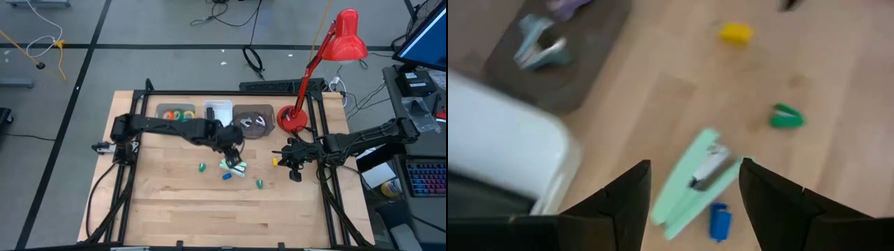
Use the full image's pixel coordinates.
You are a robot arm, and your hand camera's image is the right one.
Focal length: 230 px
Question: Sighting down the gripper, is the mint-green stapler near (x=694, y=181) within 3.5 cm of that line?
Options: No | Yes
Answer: No

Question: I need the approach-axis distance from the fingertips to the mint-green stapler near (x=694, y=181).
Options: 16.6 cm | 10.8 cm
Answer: 10.8 cm

